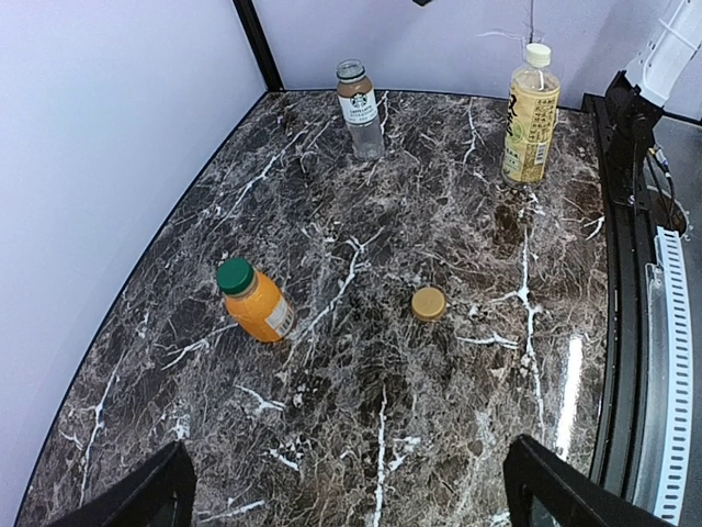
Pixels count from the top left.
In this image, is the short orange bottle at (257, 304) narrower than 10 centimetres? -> yes
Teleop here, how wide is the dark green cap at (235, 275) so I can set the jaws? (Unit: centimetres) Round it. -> 4 centimetres
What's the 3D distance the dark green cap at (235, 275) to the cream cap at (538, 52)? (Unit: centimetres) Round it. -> Looks like 41 centimetres.
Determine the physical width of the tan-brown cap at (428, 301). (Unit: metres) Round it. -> About 0.04 metres across.
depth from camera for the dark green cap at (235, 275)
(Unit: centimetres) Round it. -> 37 centimetres.
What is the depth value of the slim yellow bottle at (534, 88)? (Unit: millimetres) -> 366 millimetres from the camera.
